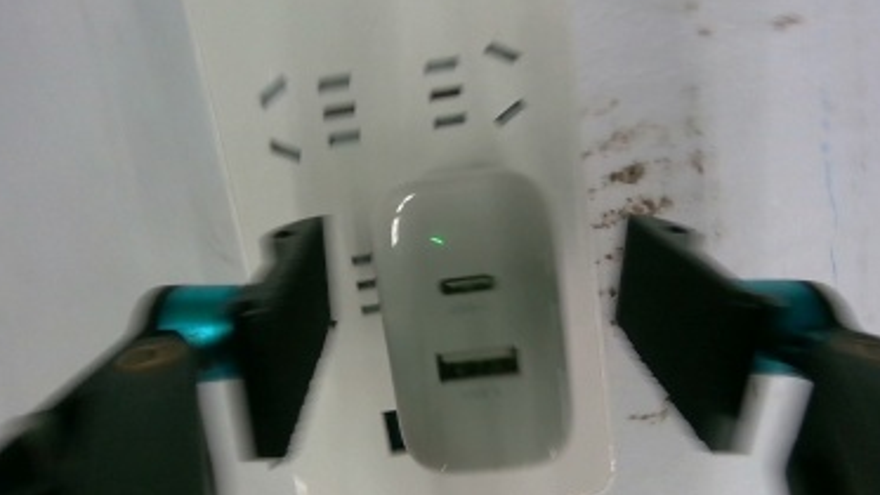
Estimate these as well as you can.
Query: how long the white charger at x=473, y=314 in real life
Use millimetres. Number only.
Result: 73
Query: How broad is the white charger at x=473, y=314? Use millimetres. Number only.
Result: 41
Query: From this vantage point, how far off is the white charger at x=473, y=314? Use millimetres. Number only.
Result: 119
